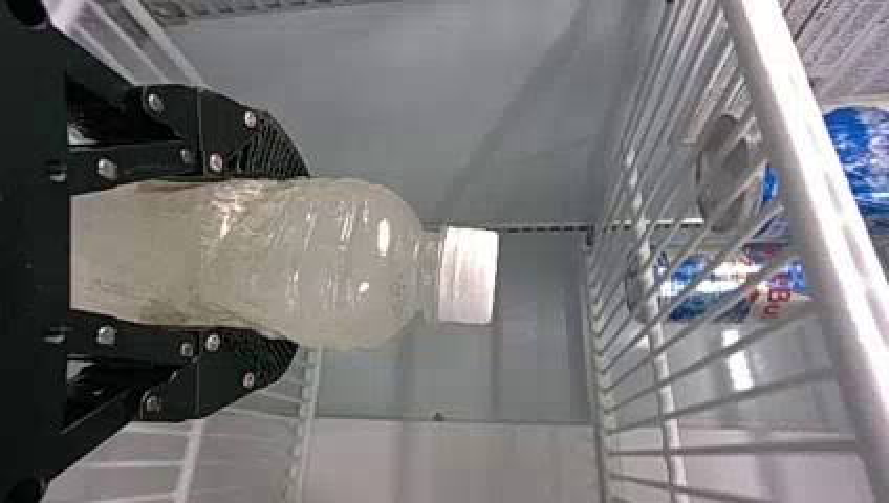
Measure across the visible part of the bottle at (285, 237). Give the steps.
Real size ≈ 4.6 cm
Edge pixels: (280, 335), (288, 182)
Size in pixels = √((288 − 280)² + (335 − 182)²) = 153 px
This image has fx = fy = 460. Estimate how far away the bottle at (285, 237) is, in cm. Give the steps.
Depth = focal length × real size / size in pixels = 460 × 4.6 / 153 = 13.8 cm
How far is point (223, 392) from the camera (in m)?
0.13
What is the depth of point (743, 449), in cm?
15.8
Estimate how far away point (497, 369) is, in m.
0.46
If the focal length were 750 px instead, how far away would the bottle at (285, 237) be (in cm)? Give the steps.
Depth = focal length × real size / size in pixels = 750 × 4.6 / 153 = 22.5 cm
